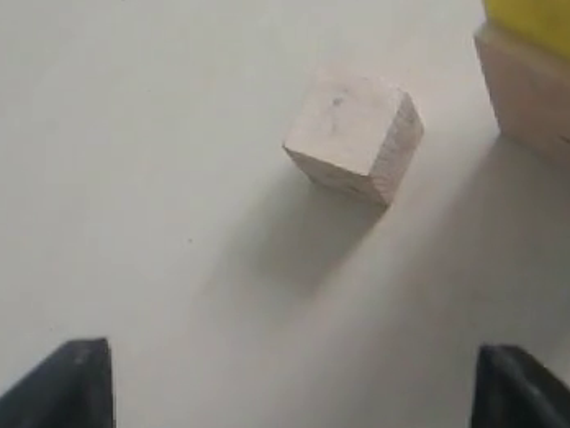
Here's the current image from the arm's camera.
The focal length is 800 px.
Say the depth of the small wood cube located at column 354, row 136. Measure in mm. 315 mm
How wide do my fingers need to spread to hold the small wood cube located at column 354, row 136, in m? 0.051 m
